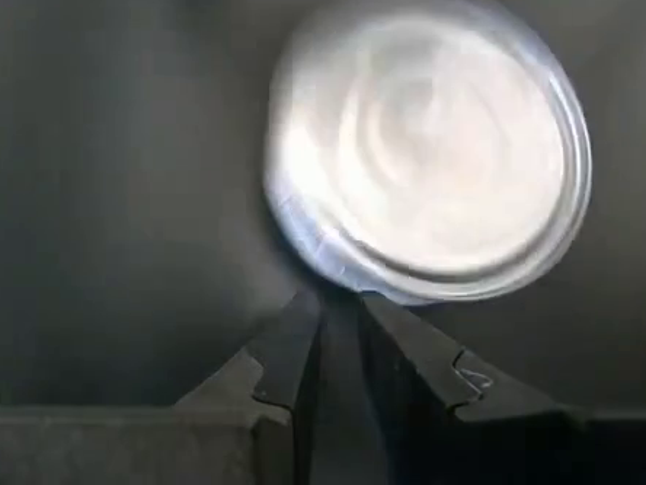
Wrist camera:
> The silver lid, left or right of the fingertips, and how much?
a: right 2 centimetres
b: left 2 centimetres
a: right 2 centimetres
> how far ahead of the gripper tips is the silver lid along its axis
2 centimetres
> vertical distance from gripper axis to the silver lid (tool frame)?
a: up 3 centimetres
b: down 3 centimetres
a: up 3 centimetres
